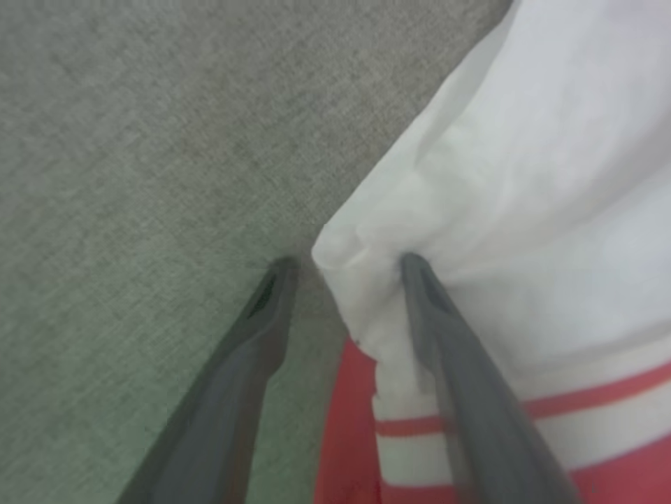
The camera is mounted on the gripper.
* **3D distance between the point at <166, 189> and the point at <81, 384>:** 0.057 m.
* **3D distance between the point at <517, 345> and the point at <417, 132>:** 0.067 m.
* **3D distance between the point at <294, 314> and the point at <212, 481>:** 0.045 m.
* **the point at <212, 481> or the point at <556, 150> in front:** The point at <212, 481>.
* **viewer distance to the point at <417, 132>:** 0.091 m.
